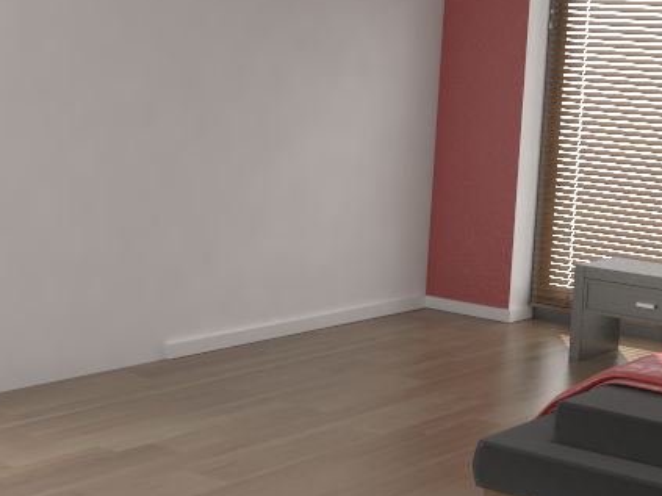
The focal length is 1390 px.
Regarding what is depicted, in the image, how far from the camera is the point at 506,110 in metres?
6.83

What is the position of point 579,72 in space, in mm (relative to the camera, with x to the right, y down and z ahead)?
(1229, -864, 6761)

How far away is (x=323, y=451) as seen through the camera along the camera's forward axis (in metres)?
4.53

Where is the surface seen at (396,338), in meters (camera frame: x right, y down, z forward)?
(0.30, 0.41, 6.37)

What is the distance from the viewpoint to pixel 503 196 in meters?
6.88

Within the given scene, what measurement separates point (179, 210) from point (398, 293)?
5.55 ft

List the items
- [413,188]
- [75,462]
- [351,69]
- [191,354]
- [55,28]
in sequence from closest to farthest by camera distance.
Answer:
[75,462]
[55,28]
[191,354]
[351,69]
[413,188]

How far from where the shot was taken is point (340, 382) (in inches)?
216

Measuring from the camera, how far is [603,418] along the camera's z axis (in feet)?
13.0

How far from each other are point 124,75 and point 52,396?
1.23 meters

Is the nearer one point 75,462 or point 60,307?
point 75,462

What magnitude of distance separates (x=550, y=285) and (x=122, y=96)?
2.63 m

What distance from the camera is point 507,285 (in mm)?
6907

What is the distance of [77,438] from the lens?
4.53 m

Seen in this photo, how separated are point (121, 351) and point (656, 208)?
2665 millimetres

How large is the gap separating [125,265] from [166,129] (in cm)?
56

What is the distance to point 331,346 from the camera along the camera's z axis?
6.13 meters

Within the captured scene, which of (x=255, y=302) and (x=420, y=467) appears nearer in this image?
(x=420, y=467)

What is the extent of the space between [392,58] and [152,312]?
6.18 ft

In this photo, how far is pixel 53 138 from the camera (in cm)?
509

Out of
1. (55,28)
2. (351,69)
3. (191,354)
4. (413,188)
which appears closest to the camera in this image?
(55,28)

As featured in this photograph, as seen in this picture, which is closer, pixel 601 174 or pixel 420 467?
pixel 420 467

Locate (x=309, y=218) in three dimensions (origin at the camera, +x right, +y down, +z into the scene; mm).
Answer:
(-99, -138, 6350)
